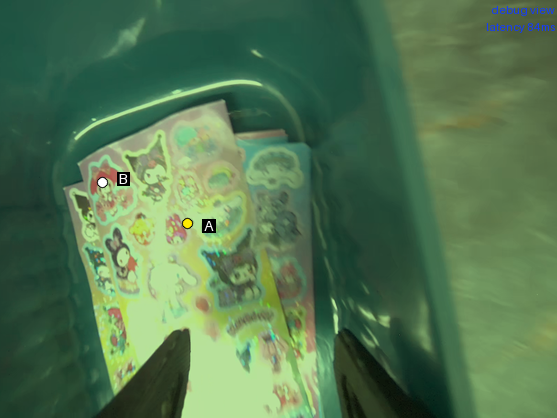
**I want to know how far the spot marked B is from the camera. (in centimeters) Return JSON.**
{"value_cm": 11.4}

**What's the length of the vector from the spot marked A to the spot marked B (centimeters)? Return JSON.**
{"value_cm": 4.9}

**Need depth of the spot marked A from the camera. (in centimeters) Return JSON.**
{"value_cm": 11.3}

